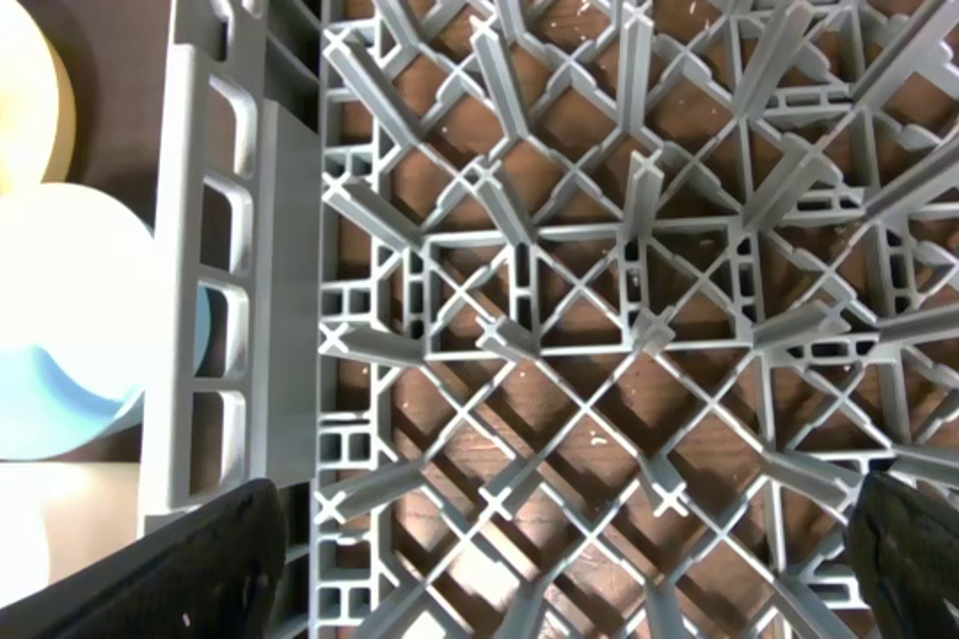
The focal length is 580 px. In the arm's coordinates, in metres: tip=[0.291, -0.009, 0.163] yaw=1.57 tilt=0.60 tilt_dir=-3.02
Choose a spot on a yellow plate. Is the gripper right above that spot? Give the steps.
Yellow plate: pixel (36, 126)
Where the gripper would land: (590, 456)
Error right in the image ≈ -0.296 m
Error up in the image ≈ 0.169 m
Image right, in the arm's axes = (cos(yaw), sin(yaw)) = (cos(1.57), sin(1.57)) = (0.001, 1.000)
Image up, in the arm's axes = (-sin(yaw), cos(yaw)) = (-1.000, 0.001)
Move = error right × image right + error up × image up = -0.296 × (0.001, 1.000) + 0.169 × (-1.000, 0.001) = (-0.169, -0.296) m
New position = tip + move = (0.291, -0.009) + (-0.169, -0.296) = (0.122, -0.305) m
Distance to move = √((-0.169)² + (-0.296)²) = 0.341 m
Lined up (within 0.02 m)? 0.341 ≥ 0.02, so no
